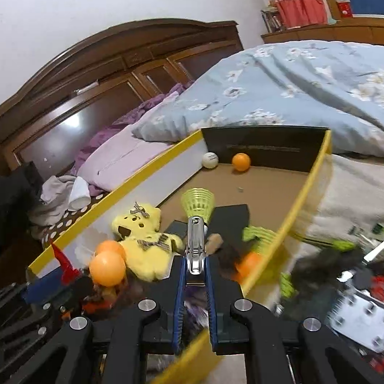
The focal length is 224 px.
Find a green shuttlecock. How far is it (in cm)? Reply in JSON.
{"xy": [197, 202], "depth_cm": 37.1}
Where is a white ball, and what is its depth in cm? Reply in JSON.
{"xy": [209, 160], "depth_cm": 52.9}
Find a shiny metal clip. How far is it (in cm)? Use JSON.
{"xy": [195, 247], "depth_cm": 12.8}
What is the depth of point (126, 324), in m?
0.066
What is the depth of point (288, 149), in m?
0.398
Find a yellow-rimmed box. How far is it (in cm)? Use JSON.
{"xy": [301, 196], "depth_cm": 22.4}
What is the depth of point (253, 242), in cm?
23.6
